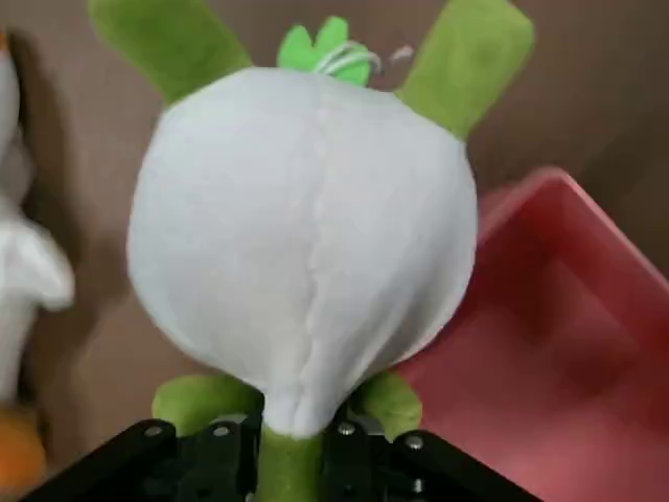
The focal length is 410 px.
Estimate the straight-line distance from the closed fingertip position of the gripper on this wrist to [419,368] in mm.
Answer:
208

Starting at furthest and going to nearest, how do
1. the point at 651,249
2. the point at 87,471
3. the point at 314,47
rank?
the point at 651,249, the point at 314,47, the point at 87,471

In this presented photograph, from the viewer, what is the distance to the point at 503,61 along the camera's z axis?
0.096 m

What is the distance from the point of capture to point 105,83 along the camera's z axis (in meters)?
0.329

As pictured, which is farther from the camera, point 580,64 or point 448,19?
point 580,64

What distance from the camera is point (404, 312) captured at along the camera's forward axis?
10.2cm

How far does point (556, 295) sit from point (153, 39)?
338 millimetres

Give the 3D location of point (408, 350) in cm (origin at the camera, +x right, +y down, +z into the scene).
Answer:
(2.1, 2.8, 11.6)

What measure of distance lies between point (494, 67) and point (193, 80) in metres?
0.074

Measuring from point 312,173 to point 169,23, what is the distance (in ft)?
0.157

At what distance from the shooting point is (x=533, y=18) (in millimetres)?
310

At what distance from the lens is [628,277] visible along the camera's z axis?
260 millimetres

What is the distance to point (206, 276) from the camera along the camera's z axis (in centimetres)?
9.6

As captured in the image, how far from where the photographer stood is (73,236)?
0.347m

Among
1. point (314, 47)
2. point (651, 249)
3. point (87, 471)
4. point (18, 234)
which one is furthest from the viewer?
point (651, 249)

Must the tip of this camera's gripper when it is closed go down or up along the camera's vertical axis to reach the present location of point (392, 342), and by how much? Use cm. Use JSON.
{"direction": "up", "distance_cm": 3.1}

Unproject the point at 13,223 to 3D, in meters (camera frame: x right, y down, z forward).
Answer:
(-0.244, -0.022, 0.304)

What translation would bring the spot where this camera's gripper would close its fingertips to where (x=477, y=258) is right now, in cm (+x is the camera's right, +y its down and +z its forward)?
(12.4, -5.0, 17.3)

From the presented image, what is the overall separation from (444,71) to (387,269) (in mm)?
51

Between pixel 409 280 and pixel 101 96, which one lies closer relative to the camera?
pixel 409 280

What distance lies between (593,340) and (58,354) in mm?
465

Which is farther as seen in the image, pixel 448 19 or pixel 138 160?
pixel 138 160

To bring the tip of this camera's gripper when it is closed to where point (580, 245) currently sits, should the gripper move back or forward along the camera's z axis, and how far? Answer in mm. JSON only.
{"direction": "forward", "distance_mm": 121}

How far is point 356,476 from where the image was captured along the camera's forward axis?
84 millimetres

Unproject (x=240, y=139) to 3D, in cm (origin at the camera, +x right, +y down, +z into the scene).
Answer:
(-2.2, -2.6, 9.3)

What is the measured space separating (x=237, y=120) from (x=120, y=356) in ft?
1.105

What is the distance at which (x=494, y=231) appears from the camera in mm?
324
